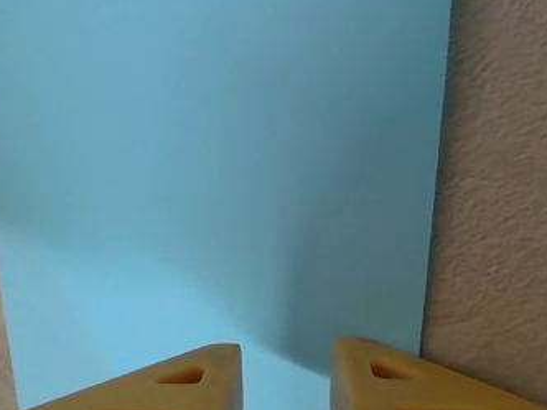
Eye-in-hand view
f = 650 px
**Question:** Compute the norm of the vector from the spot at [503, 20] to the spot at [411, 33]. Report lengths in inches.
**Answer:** 0.4 in

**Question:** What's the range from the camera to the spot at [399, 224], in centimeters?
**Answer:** 7.9 cm

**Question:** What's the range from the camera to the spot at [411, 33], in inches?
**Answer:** 2.7 in

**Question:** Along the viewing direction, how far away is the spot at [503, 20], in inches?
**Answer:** 2.4 in

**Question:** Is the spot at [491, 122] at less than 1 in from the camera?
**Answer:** no

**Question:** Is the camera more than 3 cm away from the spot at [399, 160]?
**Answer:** yes

